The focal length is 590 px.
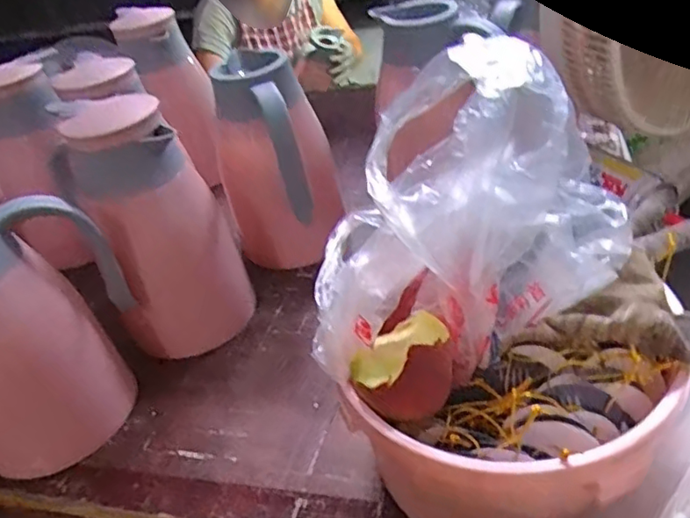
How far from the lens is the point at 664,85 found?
0.632 metres

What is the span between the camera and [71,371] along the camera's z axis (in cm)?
50.9

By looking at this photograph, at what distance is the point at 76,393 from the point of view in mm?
519

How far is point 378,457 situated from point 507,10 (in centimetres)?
50.4

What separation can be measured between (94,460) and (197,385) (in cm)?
11.0

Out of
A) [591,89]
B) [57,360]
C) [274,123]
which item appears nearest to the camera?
[57,360]

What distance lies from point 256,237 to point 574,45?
1.345 feet

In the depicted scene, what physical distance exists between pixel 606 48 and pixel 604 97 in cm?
8.6

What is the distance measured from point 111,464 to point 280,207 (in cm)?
32.2

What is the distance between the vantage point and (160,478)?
0.500 meters

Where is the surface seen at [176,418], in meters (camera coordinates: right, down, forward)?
(-0.157, 0.148, 0.551)

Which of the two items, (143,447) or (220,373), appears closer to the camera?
(143,447)

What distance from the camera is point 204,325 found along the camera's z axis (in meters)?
0.601

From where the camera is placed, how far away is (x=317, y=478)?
0.475 metres

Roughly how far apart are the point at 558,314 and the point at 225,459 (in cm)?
30.7

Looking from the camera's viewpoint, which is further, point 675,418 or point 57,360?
point 57,360

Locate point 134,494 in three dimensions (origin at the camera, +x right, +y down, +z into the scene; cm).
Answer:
(-17.5, 19.6, 49.2)

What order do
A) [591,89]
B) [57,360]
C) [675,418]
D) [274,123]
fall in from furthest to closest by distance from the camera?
[591,89]
[274,123]
[57,360]
[675,418]

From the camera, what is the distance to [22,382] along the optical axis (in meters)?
0.504

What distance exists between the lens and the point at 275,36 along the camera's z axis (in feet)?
5.429

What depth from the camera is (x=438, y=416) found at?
358 millimetres

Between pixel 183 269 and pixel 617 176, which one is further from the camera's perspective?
pixel 617 176

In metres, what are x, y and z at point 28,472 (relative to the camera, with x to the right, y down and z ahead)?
(-0.280, 0.189, 0.525)
